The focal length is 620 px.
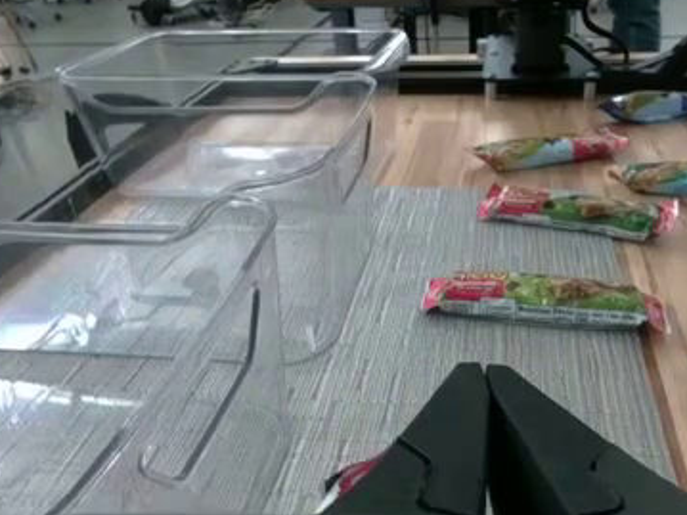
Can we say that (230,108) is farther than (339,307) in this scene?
Yes

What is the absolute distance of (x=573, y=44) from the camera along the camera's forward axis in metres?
0.663

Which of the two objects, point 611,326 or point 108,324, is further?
point 108,324

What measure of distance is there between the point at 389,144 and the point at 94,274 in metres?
0.278

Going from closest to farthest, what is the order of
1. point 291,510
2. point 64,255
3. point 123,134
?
1. point 291,510
2. point 64,255
3. point 123,134

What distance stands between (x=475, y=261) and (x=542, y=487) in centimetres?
33.1

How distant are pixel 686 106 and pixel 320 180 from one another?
44.8 centimetres

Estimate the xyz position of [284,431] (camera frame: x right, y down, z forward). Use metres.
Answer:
(-0.026, 0.079, 0.283)

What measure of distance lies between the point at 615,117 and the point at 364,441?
44.3cm

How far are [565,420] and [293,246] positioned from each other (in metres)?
0.317

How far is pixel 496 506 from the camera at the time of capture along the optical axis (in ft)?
0.283

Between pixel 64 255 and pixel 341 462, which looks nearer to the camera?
pixel 341 462

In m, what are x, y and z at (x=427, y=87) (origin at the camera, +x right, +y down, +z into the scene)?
(0.098, -0.194, 0.713)

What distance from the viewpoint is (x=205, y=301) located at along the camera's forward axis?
38.6 cm

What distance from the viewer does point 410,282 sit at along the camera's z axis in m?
0.375

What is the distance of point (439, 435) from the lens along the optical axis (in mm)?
75

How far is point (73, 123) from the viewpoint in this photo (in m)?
0.564

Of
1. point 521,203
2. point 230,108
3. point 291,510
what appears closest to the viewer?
point 291,510

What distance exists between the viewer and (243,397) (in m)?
0.305

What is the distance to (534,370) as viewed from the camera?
0.295m

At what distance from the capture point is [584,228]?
0.401 metres

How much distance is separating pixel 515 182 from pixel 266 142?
249mm

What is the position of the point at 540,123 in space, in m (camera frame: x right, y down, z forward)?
(0.194, -0.132, 0.594)
